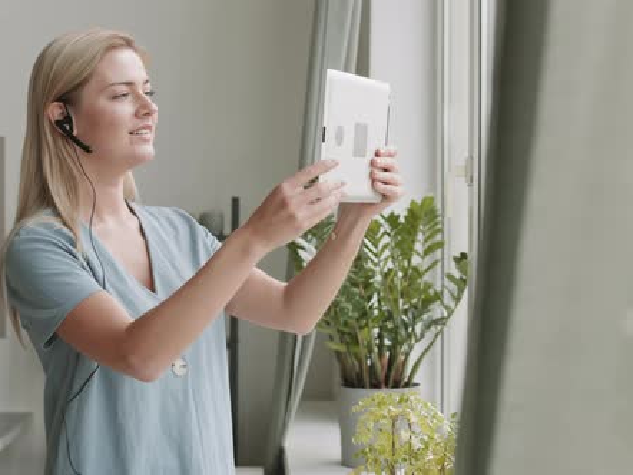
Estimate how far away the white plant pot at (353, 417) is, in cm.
243.8
